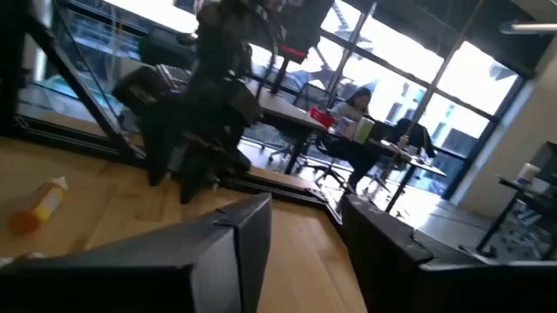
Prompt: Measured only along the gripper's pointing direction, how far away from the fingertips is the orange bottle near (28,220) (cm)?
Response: About 21 cm.

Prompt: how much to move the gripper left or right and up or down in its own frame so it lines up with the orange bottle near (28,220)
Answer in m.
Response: 0.33 m left, 0.14 m down.

